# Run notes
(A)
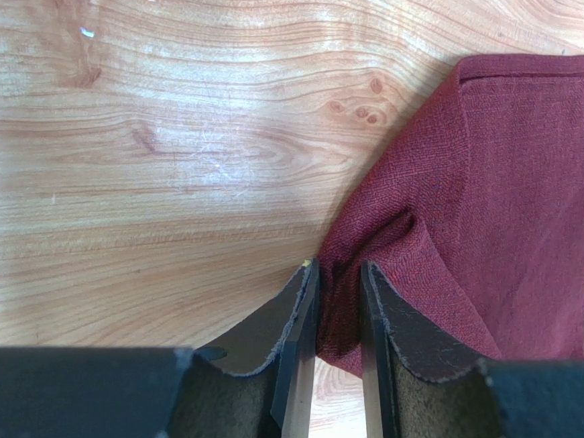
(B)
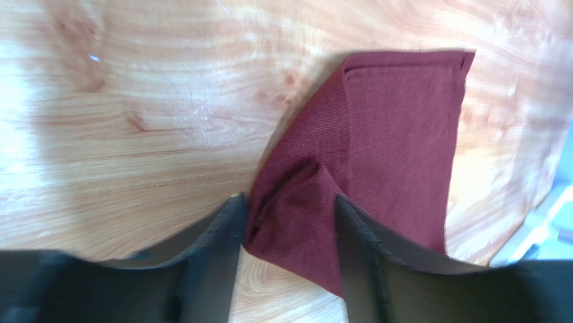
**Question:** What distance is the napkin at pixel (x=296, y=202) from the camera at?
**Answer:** Around 0.173 m.

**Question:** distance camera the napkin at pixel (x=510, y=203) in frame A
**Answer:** It's about 0.201 m away.

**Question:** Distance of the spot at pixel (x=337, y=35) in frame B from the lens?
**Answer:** The camera is 0.168 m from the spot at pixel (x=337, y=35) in frame B.

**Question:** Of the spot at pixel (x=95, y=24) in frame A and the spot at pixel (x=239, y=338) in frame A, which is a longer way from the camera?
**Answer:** The spot at pixel (x=95, y=24) in frame A lies farther out.

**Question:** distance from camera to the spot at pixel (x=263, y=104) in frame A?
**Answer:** Around 0.130 m.

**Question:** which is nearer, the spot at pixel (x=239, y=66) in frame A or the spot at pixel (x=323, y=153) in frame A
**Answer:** Should be the spot at pixel (x=239, y=66) in frame A.

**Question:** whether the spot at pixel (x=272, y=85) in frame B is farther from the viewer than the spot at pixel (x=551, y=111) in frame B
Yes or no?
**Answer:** No

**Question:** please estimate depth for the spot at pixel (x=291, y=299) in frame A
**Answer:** Its depth is about 0.106 m.

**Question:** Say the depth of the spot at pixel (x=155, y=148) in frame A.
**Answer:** The spot at pixel (x=155, y=148) in frame A sits about 0.118 m away.

